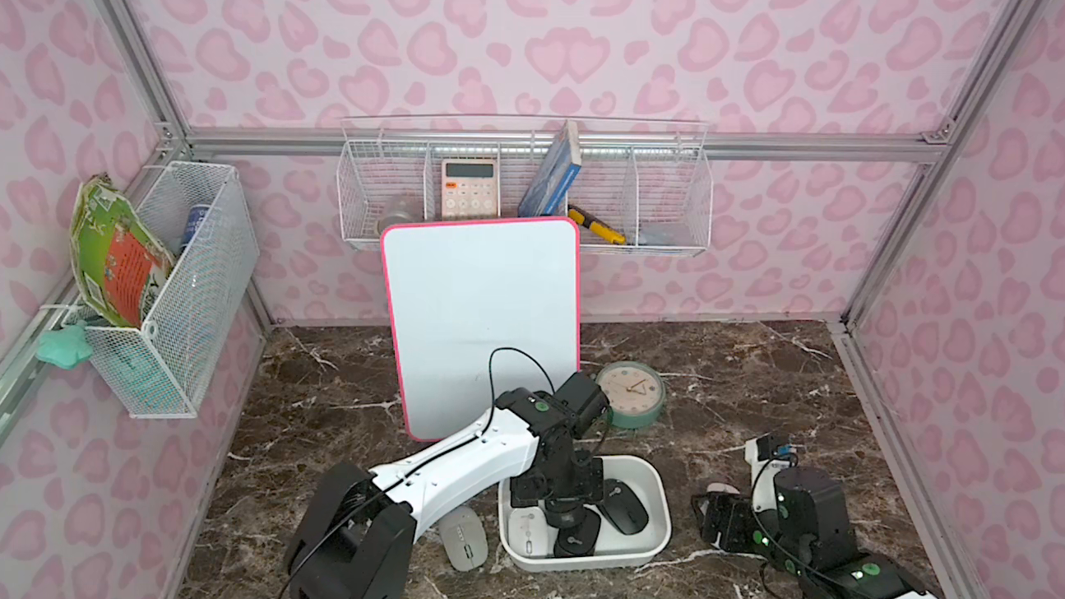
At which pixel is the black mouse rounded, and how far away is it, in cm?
(621, 507), 94.8 cm
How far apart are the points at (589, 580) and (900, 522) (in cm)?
49.8
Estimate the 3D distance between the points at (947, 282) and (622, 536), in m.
0.679
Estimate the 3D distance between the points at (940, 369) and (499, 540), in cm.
79.0
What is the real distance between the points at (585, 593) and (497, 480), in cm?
36.0
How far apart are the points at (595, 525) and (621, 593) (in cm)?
10.3
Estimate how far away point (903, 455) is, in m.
1.066
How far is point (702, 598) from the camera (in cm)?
88.1
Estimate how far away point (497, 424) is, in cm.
62.9
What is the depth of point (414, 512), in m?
0.510
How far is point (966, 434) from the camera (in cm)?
97.0
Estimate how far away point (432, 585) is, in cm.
89.7
